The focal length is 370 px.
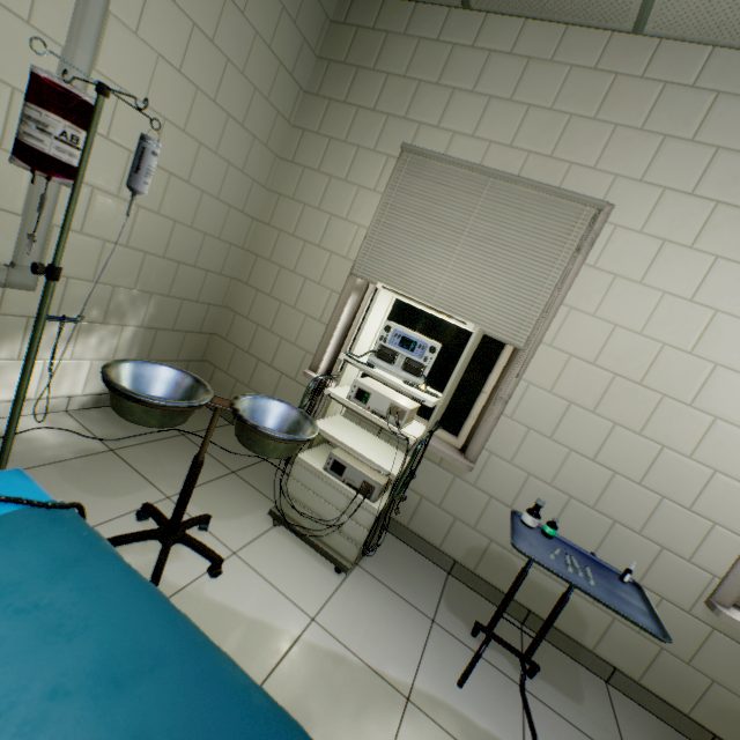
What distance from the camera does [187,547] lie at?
1769mm

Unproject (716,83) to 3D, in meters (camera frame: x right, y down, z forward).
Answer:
(1.79, -1.48, 1.91)

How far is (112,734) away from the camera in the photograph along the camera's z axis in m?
0.41

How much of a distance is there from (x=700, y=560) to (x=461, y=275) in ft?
6.67

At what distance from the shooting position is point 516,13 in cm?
220

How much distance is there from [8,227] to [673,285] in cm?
333

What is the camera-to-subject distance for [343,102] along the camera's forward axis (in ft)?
8.78

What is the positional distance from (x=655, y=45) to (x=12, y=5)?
300 centimetres

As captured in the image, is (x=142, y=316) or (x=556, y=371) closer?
(x=556, y=371)

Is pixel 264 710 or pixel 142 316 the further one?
pixel 142 316

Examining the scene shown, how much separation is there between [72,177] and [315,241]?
1.86m

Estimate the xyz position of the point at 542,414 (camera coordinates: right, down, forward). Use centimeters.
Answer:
(105, 27, 224)

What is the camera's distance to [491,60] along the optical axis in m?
2.30

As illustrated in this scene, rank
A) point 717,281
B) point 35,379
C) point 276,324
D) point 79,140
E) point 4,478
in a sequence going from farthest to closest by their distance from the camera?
point 276,324, point 35,379, point 717,281, point 79,140, point 4,478

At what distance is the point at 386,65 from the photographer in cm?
255

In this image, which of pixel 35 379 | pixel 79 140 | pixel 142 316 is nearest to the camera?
pixel 79 140

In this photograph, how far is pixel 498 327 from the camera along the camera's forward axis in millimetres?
2279

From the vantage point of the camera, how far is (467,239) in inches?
92.0

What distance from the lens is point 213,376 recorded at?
317 cm

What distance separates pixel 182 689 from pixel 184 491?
4.11ft

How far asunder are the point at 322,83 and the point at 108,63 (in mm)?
1482

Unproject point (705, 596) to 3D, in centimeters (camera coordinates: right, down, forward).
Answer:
(179, 120, 197)

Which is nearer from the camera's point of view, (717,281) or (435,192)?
(717,281)
